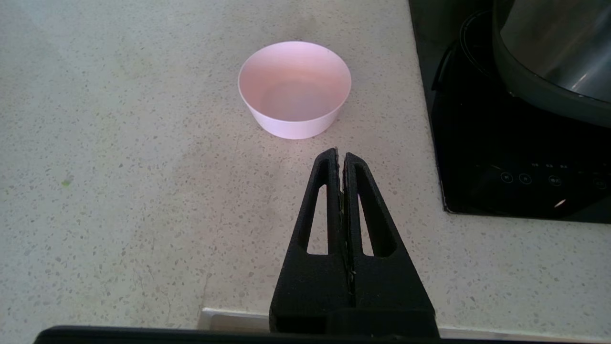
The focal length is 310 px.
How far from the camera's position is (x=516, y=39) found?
0.34 metres

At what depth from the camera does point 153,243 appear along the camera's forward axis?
0.29 meters

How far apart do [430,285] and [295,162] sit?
7.02 inches

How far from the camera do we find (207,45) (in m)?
0.44

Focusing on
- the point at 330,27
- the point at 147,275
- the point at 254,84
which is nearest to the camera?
the point at 147,275

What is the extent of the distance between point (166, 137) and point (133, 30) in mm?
226

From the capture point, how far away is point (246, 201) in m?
0.32

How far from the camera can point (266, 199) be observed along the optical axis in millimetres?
318

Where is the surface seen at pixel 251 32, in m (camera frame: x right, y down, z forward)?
(-0.082, -0.215, 0.461)

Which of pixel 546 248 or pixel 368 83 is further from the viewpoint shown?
pixel 368 83

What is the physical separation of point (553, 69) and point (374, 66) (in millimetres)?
198

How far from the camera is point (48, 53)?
1.423ft

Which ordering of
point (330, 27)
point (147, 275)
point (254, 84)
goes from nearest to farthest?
point (147, 275) < point (254, 84) < point (330, 27)

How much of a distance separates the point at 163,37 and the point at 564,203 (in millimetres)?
544

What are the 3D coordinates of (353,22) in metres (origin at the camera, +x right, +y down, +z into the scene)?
(0.073, -0.237, 0.476)

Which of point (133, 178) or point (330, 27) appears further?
point (330, 27)

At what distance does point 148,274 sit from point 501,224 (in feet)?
1.12

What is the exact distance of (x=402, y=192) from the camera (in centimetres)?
32.3

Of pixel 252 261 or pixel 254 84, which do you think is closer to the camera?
pixel 252 261

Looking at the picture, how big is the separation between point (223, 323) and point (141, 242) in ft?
0.37

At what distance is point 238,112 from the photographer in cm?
37.8

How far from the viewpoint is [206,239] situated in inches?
11.70

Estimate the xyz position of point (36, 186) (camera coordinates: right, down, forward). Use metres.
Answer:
(-0.286, 0.011, 0.325)
